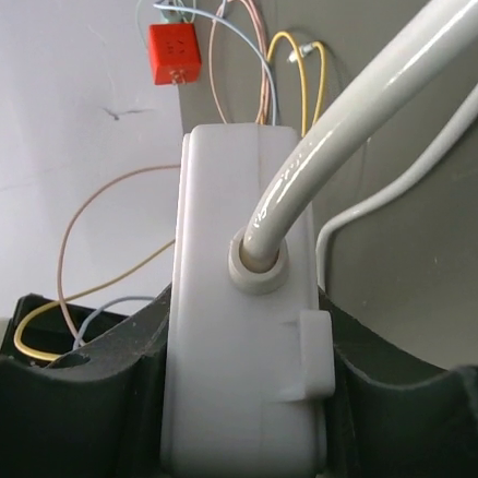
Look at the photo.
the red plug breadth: 64 mm
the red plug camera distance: 555 mm
